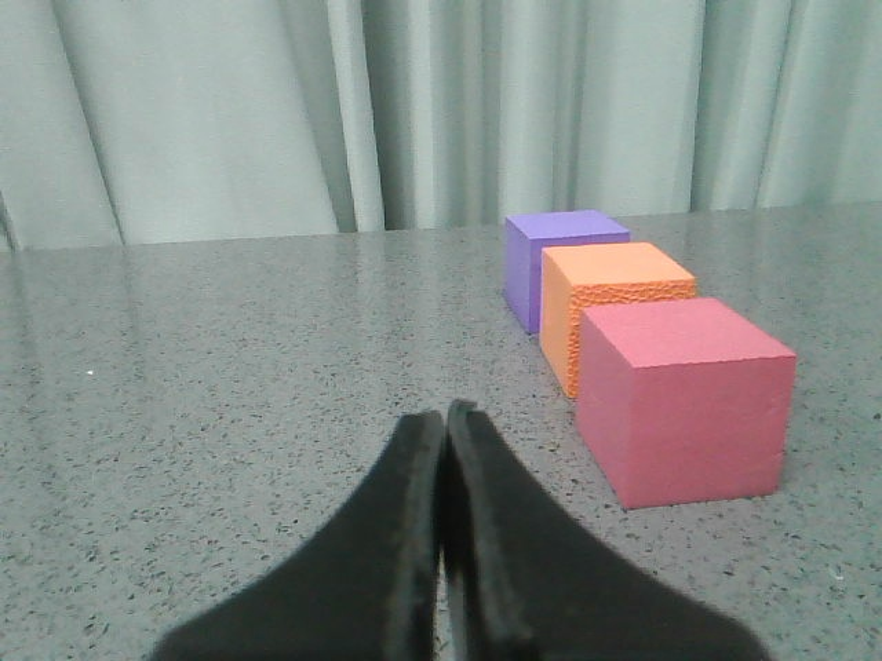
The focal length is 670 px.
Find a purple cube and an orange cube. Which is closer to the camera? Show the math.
Purple cube: at (531, 233), depth ≈ 39.9 cm
Orange cube: at (598, 274), depth ≈ 32.3 cm
Comparison: 32.3 < 39.9
Closer to the camera: orange cube
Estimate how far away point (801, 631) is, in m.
0.198
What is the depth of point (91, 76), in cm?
58.7
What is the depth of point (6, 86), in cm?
56.8
